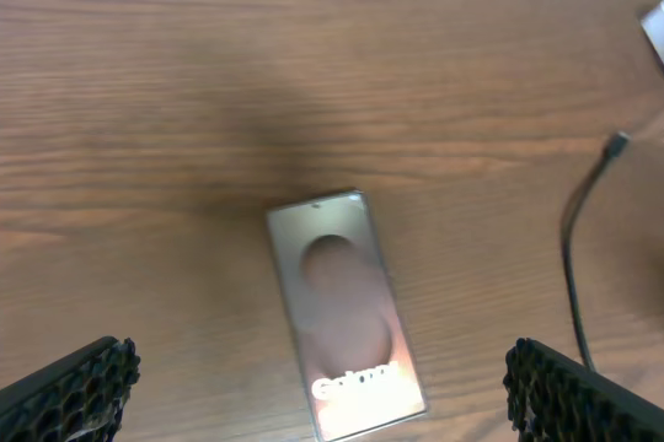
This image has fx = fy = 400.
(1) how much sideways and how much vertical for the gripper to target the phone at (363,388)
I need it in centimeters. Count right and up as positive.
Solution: [2.8, -14.5]
